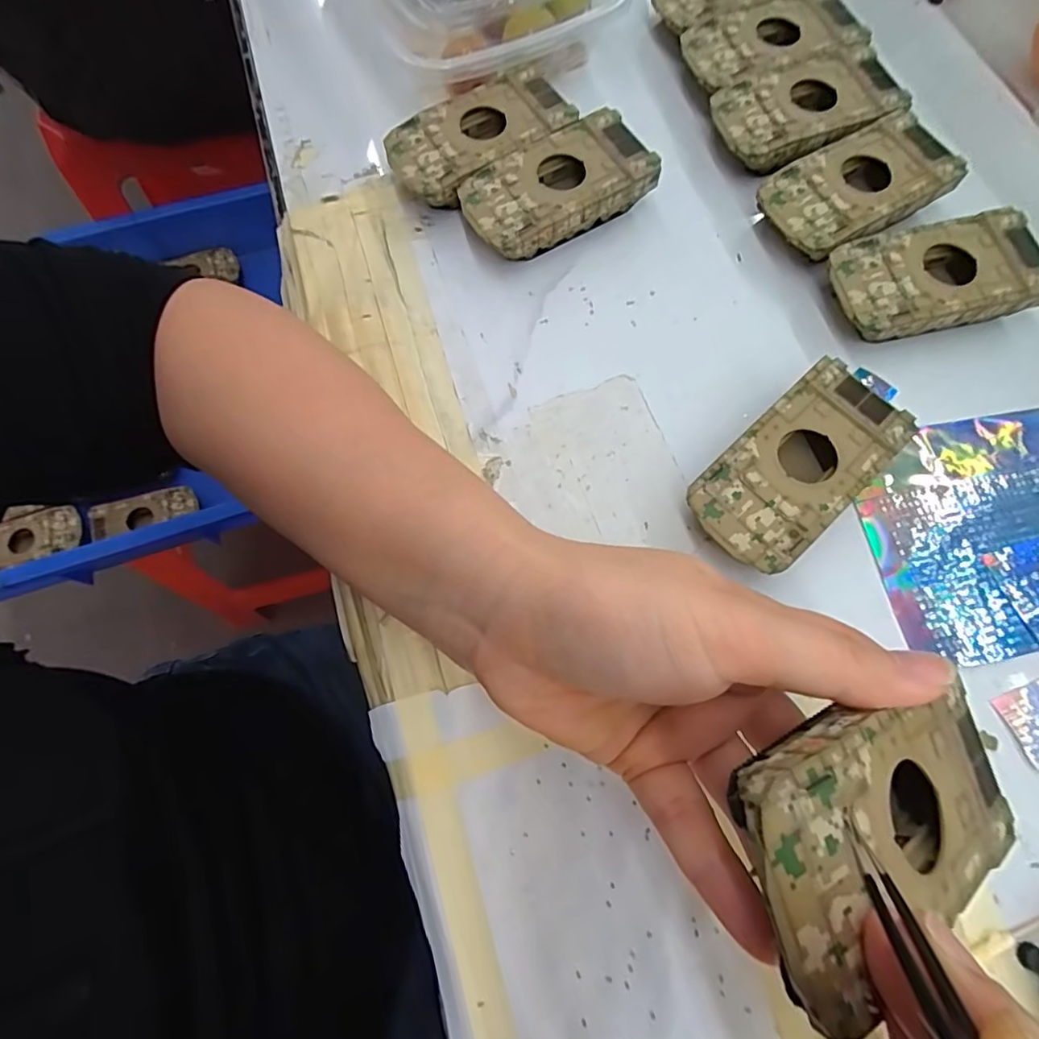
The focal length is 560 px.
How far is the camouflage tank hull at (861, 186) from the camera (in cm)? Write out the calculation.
Endpoints: (776, 228), (943, 145)
Real size ≈ 9.7 cm
Apparent size = sqrt((943 - 776)^2 + (228 - 145)^2) = 186 px
Distance from the camera = focal length * real size / apparent size = 560 * 9.7 / 186 = 29.2 cm
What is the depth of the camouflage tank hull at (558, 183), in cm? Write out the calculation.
Endpoints: (473, 231), (643, 145)
Real size ≈ 10.0 cm
Apparent size = sqrt((643 - 473)^2 + (231 - 145)^2) = 191 px
Distance from the camera = focal length * real size / apparent size = 560 * 10.0 / 191 = 29.3 cm
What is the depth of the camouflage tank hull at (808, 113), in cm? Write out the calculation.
Endpoints: (722, 142), (883, 66)
Real size ≈ 9.7 cm
Apparent size = sqrt((883 - 722)^2 + (142 - 66)^2) = 178 px
Distance from the camera = focal length * real size / apparent size = 560 * 9.7 / 178 = 30.5 cm
